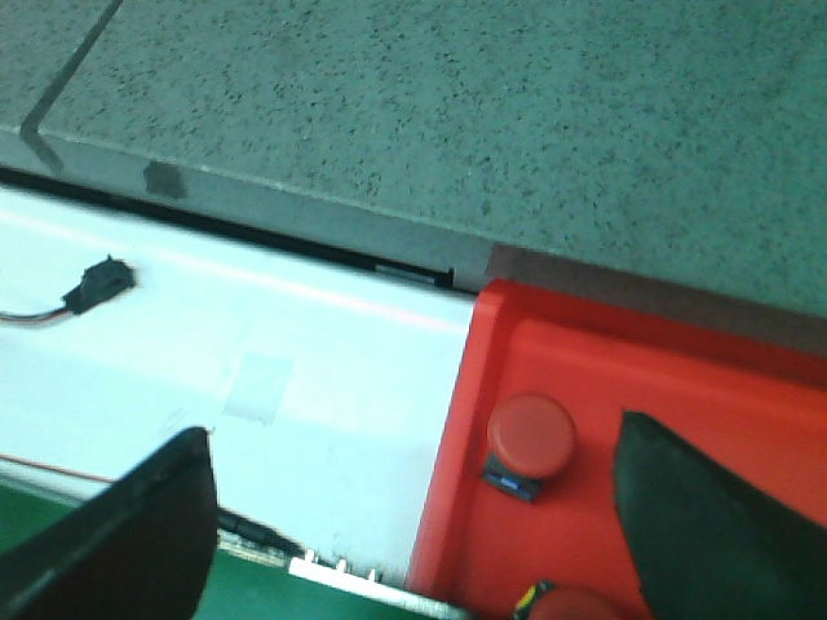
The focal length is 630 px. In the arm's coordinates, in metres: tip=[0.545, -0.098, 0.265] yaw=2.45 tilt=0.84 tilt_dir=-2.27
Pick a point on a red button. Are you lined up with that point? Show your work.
Red button: at (533, 433)
Spot straight below the gripper: (425, 566)
Gap right in the image ≈ 0.048 m
Gap up in the image ≈ 0.050 m
Image right, in the arm's axes = (cos(yaw), sin(yaw)) = (cos(2.45), sin(2.45)) = (-0.770, 0.638)
Image up, in the arm's axes = (-sin(yaw), cos(yaw)) = (-0.638, -0.770)
Move = gap right × image right + gap up × image up = 0.048 × (-0.770, 0.638) + 0.050 × (-0.638, -0.770) = (-0.069, -0.008) m
Goal = tip + move = (0.545, -0.098) + (-0.069, -0.008) = (0.476, -0.106) m
Length of the move = √((-0.069)² + (-0.008)²) = 0.069 m
Lined up (within 0.02 m)? 0.069 ≥ 0.02, so no
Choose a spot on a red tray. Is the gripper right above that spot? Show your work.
Red tray: at (744, 399)
Spot straight below the gripper: (425, 566)
Gap right in the image ≈ 0.180 m
Gap up in the image ≈ 0.087 m
Image right, in the arm's axes = (cos(yaw), sin(yaw)) = (cos(2.45), sin(2.45)) = (-0.770, 0.638)
Image up, in the arm's axes = (-sin(yaw), cos(yaw)) = (-0.638, -0.770)
Move = gap right × image right + gap up × image up = 0.180 × (-0.770, 0.638) + 0.087 × (-0.638, -0.770) = (-0.194, 0.048) m
Goal = tip + move = (0.545, -0.098) + (-0.194, 0.048) = (0.351, -0.050) m
Length of the move = √((-0.194)² + 0.048²) = 0.200 m
Lined up (within 0.02 m)? 0.200 ≥ 0.02, so no
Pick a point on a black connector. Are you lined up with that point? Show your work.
Black connector: at (107, 278)
Spot straight below the gripper: (425, 566)
Gap right in the image ≈ -0.191 m
Gap up in the image ≈ 0.168 m
Image right, in the arm's axes = (cos(yaw), sin(yaw)) = (cos(2.45), sin(2.45)) = (-0.770, 0.638)
Image up, in the arm's axes = (-sin(yaw), cos(yaw)) = (-0.638, -0.770)
Move = gap right × image right + gap up × image up = -0.191 × (-0.770, 0.638) + 0.168 × (-0.638, -0.770) = (0.040, -0.251) m
Goal = tip + move = (0.545, -0.098) + (0.040, -0.251) = (0.585, -0.349) m
Length of the move = √(0.040² + (-0.251)²) = 0.254 m
Lined up (within 0.02 m)? 0.254 ≥ 0.02, so no
